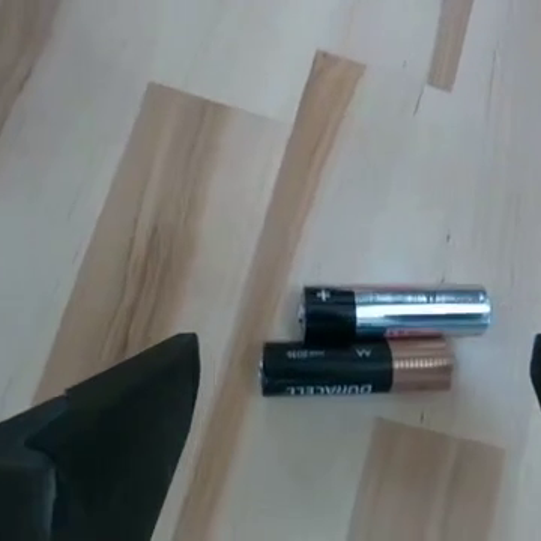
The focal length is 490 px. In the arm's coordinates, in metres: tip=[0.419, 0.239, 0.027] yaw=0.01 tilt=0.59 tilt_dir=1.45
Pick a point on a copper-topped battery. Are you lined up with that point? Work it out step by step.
Copper-topped battery: at (408, 365)
Where the gripper would land: (355, 361)
Offset right in the picture ≈ 0.014 m
Offset up in the picture ≈ -0.001 m
Picture right, in the arm's axes = (cos(yaw), sin(yaw)) = (cos(0.01), sin(0.01)) = (1.000, 0.010)
Picture up, in the arm's axes = (-sin(yaw), cos(yaw)) = (-0.010, 1.000)
Move = offset right × picture right + offset up × picture up = 0.014 × (1.000, 0.010) + (-0.001) × (-0.010, 1.000) = (0.014, -0.001) m
Target = tip + move = (0.419, 0.239) + (0.014, -0.001) = (0.433, 0.238) m
Length of the move = √(0.014² + (-0.001)²) = 0.014 m
Lined up (within 0.02 m)? 0.014 < 0.02, so yes
